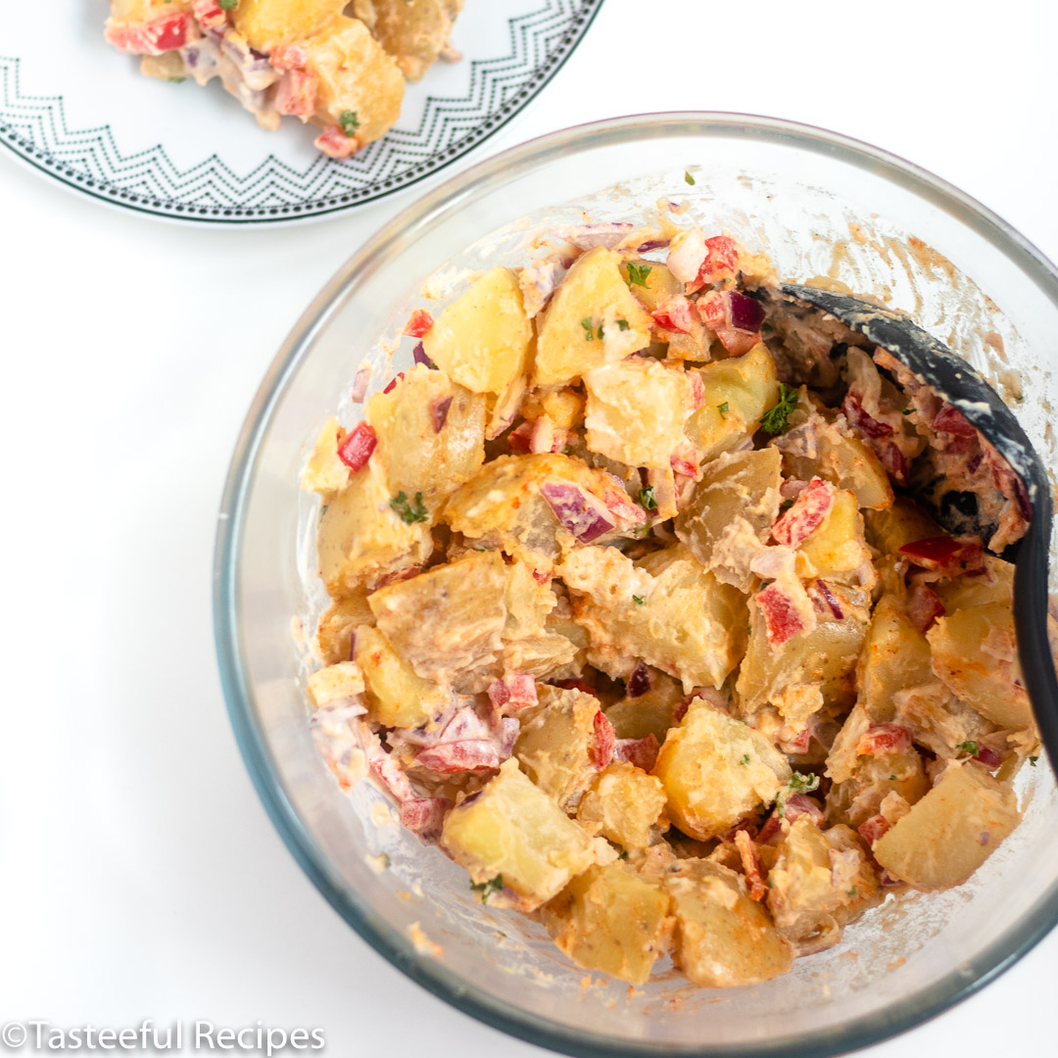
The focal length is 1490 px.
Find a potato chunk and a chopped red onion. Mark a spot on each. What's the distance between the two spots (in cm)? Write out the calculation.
Potato chunk: at (525, 505), depth ≈ 36.1 cm
Chopped red onion: at (577, 511), depth ≈ 36.2 cm
Gap across the image ≈ 1.3 cm
Depth gap = 36.2 - 36.1 = 0.1 cm
Distance = √(gap across the image² + depth gap²) = √(1.3² + 0.1²) = 1.3 cm
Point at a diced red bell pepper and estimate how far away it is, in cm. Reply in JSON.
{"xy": [944, 554], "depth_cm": 38.0}
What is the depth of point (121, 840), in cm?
42.7
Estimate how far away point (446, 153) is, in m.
0.427
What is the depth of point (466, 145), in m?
0.426
